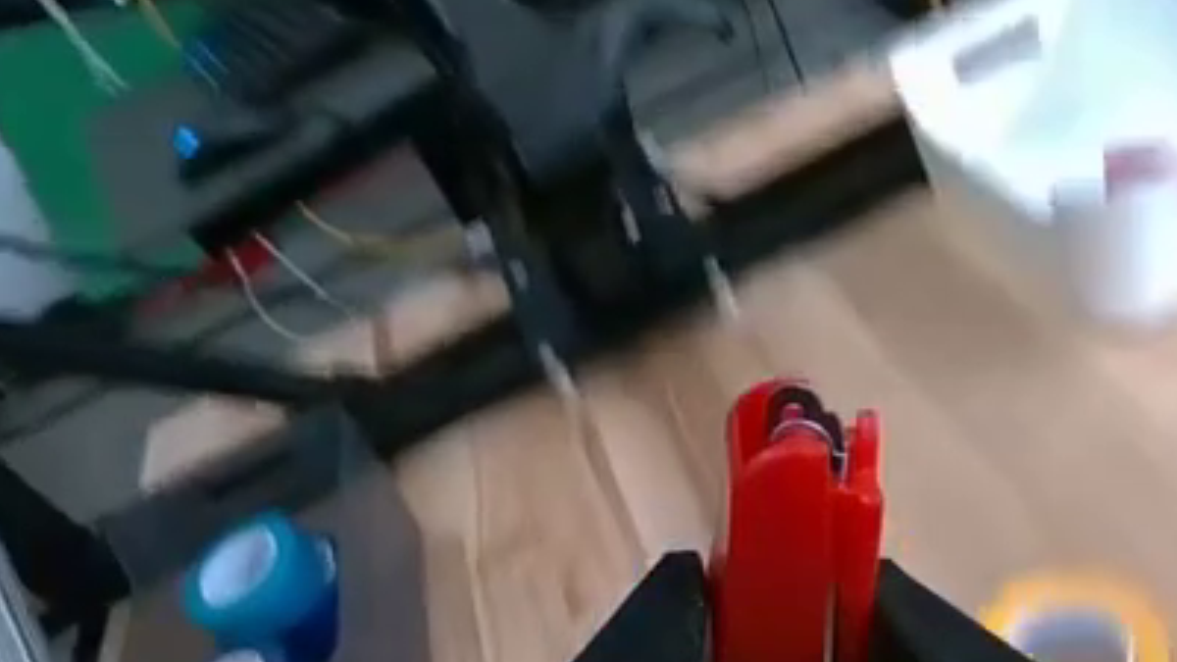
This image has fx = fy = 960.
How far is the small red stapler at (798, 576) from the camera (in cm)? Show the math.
True size ≈ 1.6 cm
Endpoints: (710, 568), (874, 584)
Apparent size = √((874 - 710)² + (584 - 568)²) = 165 px
Distance = focal length × true size / apparent size = 960 × 1.6 / 165 = 9.3 cm
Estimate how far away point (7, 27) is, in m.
2.838
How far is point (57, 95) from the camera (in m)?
2.869
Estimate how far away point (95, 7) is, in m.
2.770
